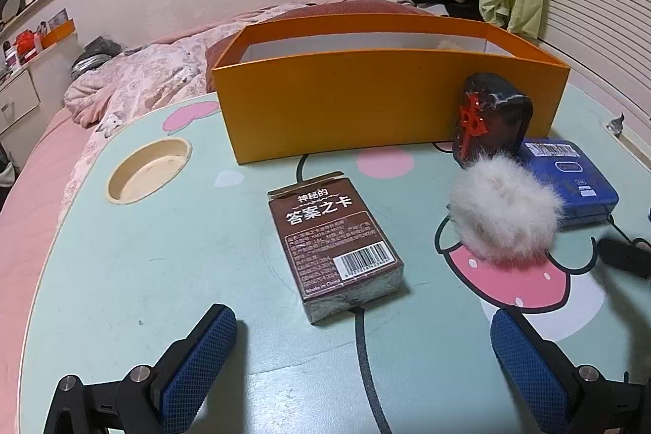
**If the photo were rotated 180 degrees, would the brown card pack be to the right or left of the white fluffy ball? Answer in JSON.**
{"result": "right"}

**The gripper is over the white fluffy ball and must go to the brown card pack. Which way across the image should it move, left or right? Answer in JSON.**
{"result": "left"}

